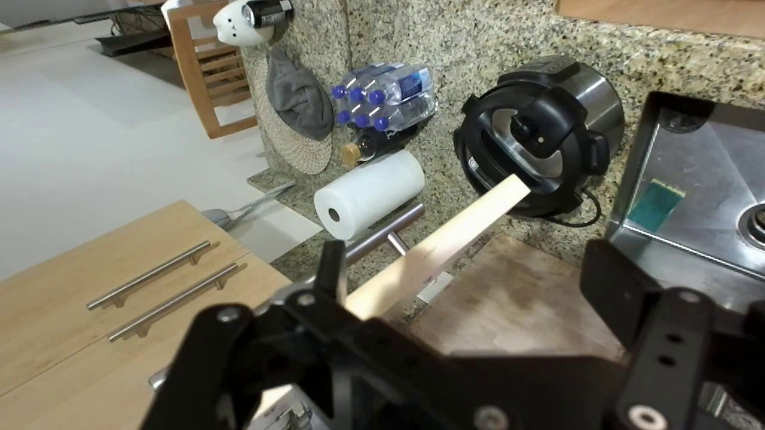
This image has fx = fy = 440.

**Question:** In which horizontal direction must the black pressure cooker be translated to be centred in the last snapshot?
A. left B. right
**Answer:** A

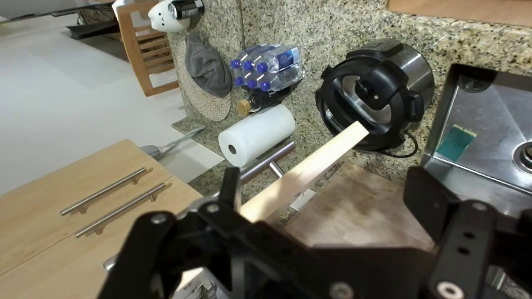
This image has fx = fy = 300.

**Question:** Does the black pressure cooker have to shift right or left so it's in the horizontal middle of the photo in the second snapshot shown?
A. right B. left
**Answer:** B

